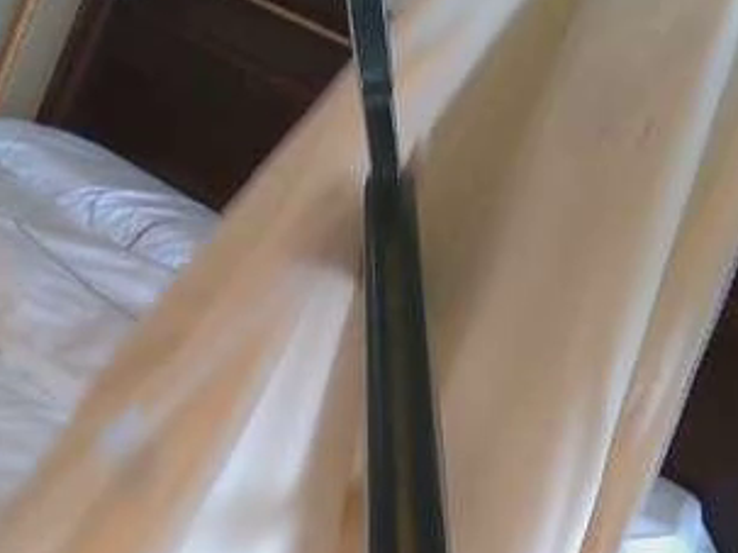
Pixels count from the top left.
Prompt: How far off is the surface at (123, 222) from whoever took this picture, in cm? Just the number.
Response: 169.9

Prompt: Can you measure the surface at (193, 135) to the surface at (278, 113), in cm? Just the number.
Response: 21.5

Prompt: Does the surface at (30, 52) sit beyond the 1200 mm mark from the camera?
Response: Yes.

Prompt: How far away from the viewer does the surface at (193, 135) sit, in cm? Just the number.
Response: 215.7

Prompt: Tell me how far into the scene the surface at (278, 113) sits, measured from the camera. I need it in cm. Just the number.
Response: 207.3

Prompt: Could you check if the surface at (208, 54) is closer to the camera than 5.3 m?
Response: Yes.

